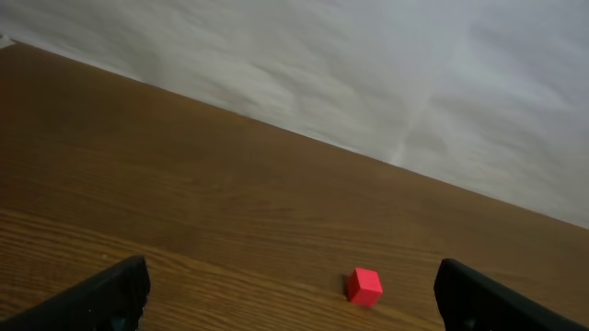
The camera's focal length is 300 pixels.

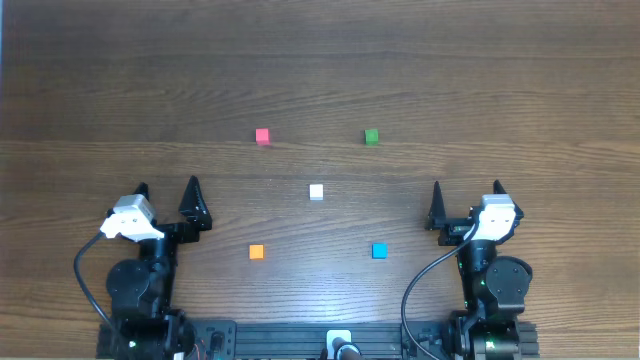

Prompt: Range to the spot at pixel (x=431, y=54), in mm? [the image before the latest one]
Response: The distance between the lens and the spot at pixel (x=431, y=54) is 546 mm.

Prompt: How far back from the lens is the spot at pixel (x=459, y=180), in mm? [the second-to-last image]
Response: The distance between the lens and the spot at pixel (x=459, y=180) is 677 mm.

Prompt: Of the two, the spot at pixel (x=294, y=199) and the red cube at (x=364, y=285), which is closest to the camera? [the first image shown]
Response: Of the spot at pixel (x=294, y=199) and the red cube at (x=364, y=285), the shallower in depth is the red cube at (x=364, y=285).

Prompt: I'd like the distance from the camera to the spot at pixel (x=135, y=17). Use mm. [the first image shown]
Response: The image puts the spot at pixel (x=135, y=17) at a depth of 541 mm.

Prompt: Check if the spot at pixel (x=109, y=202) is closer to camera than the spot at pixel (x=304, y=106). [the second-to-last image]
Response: Yep

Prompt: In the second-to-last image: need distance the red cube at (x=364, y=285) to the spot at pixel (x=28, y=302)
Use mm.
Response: Straight-line distance, the red cube at (x=364, y=285) to the spot at pixel (x=28, y=302): 287 mm.

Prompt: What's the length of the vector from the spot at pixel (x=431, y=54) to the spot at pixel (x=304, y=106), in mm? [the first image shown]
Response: The estimated distance from the spot at pixel (x=304, y=106) to the spot at pixel (x=431, y=54) is 254 mm.

